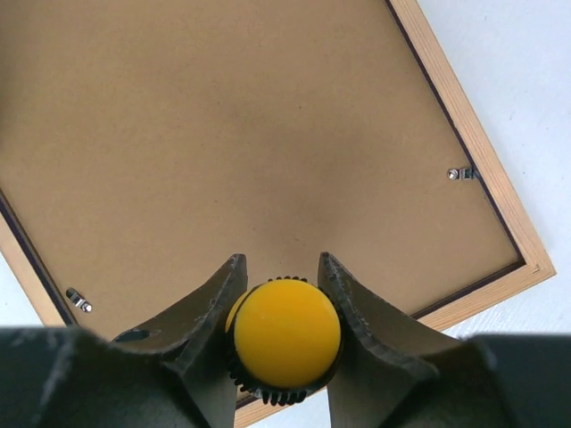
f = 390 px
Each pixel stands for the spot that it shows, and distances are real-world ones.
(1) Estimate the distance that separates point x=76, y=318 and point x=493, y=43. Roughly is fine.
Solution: 37 cm
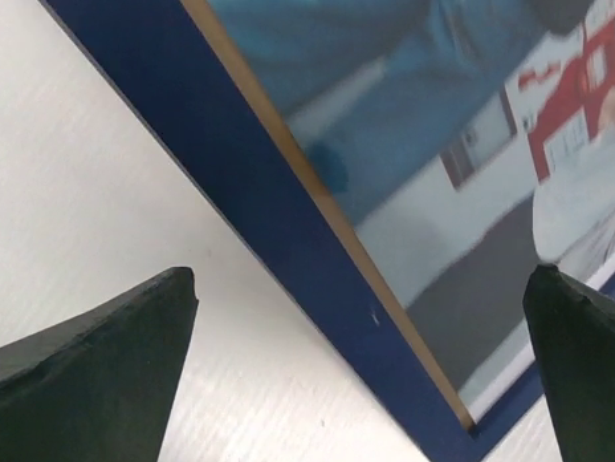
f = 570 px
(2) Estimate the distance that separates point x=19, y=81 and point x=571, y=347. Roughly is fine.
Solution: 27 cm
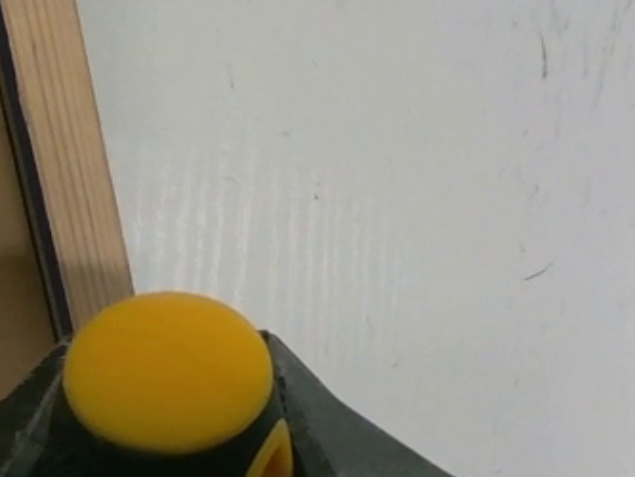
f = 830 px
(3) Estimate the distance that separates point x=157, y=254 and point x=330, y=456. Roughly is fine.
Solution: 11 cm
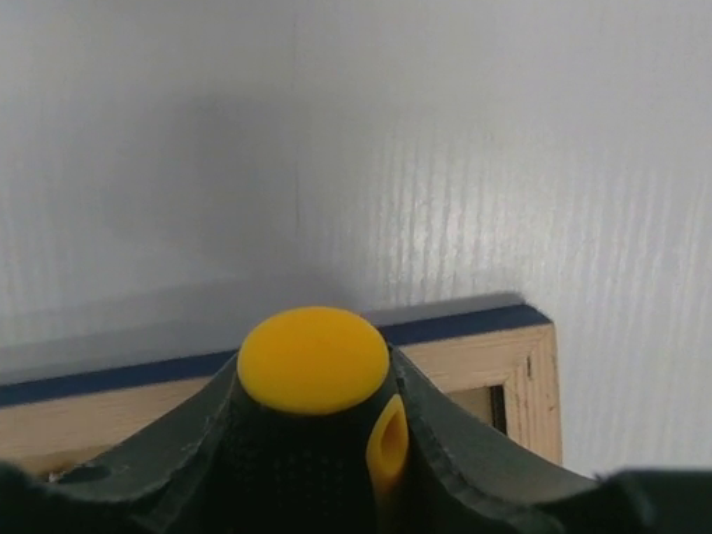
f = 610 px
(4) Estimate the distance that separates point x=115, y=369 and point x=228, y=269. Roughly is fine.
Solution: 4 cm
